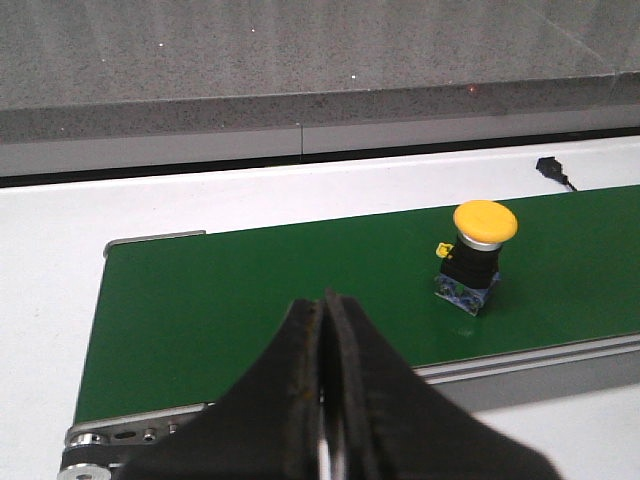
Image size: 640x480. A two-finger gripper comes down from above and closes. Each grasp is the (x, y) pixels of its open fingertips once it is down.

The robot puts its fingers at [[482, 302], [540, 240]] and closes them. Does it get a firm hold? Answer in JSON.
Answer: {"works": false, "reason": "slips"}

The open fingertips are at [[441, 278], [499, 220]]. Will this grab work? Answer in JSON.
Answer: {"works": true}

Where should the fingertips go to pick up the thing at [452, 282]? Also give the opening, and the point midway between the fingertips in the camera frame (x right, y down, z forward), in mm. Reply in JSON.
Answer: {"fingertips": [[436, 230], [520, 271]], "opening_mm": 61, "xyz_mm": [105, 22, 332]}

